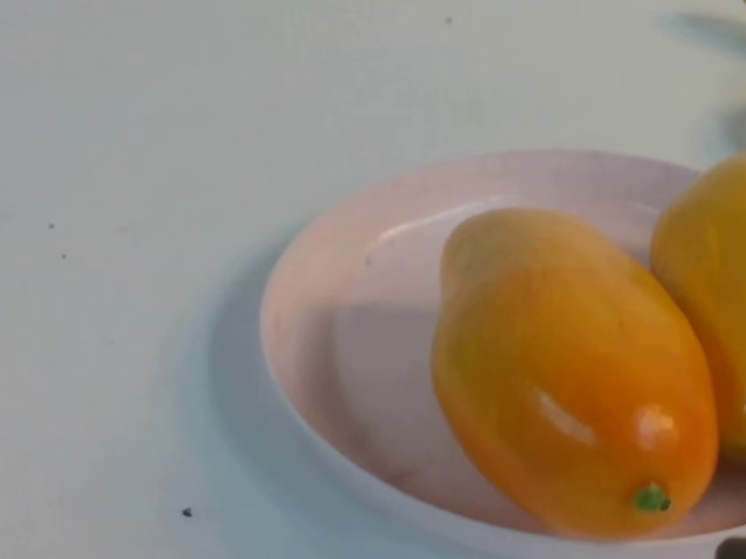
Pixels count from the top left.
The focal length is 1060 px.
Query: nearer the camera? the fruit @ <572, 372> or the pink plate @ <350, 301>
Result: fruit
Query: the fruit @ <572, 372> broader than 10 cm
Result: No
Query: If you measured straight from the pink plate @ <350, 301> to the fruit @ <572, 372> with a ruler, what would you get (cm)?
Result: 12.5
